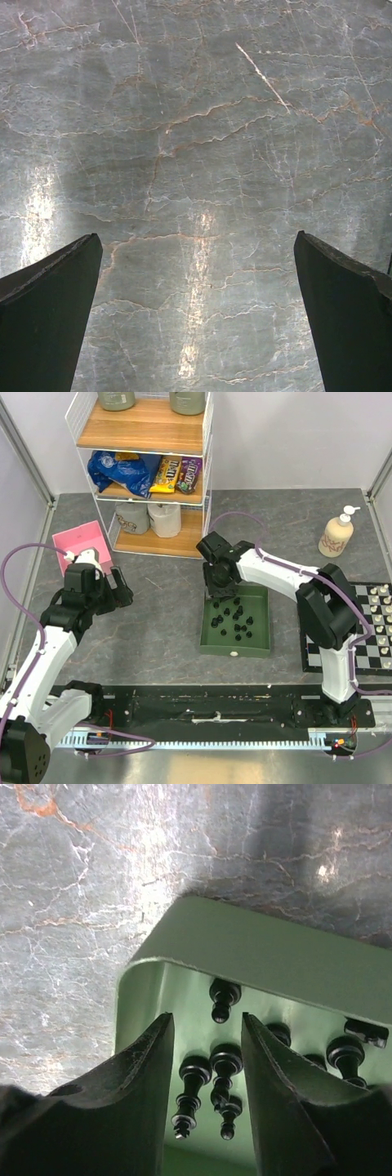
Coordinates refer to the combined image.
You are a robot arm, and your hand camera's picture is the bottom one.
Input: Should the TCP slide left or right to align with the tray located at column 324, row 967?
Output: right
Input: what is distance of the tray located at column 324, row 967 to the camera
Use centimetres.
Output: roughly 12.0 centimeters
